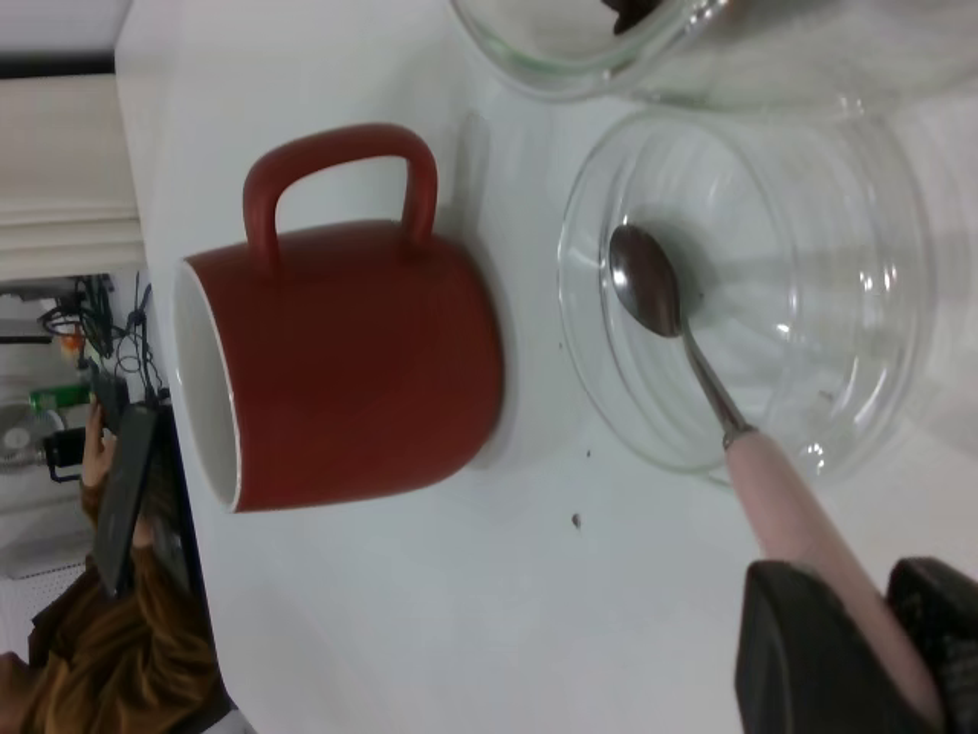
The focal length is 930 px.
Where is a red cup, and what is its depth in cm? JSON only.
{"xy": [341, 352], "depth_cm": 26.9}
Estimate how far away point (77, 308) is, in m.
1.875
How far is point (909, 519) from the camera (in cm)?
17.8
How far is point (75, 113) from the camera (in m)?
0.821
